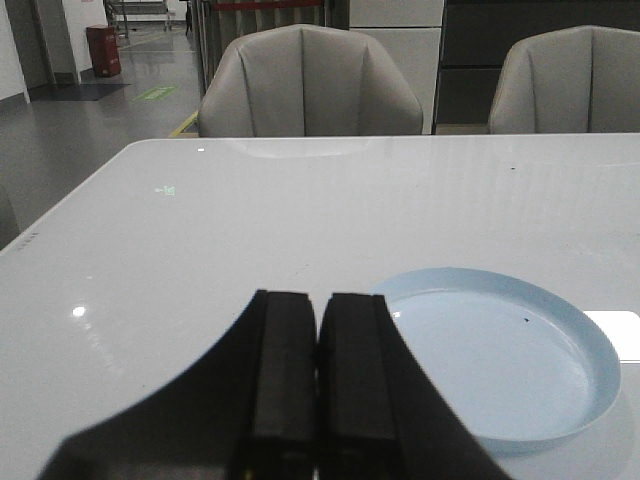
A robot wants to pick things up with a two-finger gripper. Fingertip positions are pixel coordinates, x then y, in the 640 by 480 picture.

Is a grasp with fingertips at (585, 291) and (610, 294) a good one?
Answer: No

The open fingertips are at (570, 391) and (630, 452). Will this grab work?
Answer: Yes

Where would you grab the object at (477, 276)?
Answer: [[563, 334], [594, 312]]

